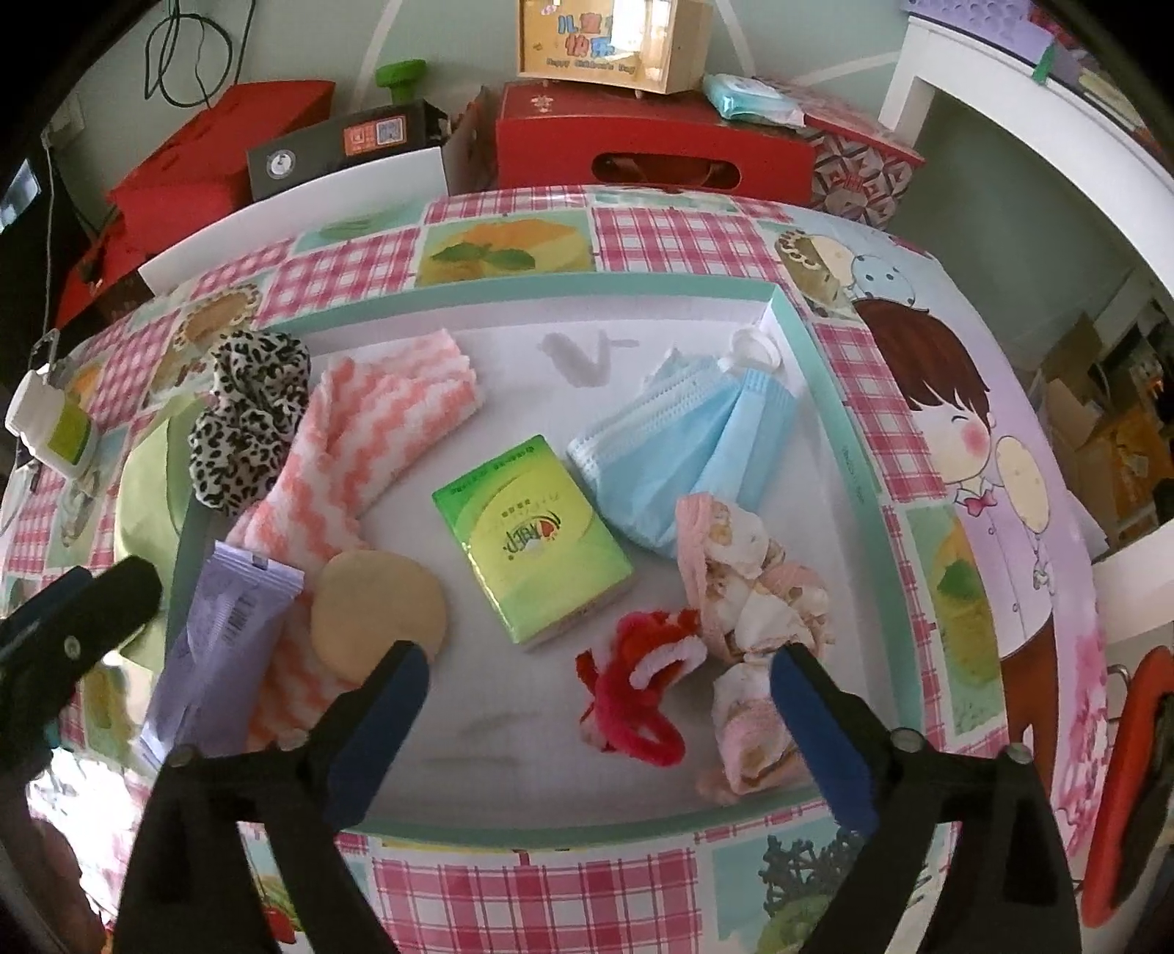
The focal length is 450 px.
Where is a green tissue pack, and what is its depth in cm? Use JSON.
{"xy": [533, 540], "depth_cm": 14.6}
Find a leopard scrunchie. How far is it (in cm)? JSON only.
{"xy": [246, 419], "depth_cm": 15.9}
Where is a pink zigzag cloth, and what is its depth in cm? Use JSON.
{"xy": [367, 434], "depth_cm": 16.6}
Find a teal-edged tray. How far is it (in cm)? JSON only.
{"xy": [588, 301], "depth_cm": 21.2}
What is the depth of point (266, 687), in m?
0.130
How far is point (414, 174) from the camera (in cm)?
29.0
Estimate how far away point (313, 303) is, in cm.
23.6
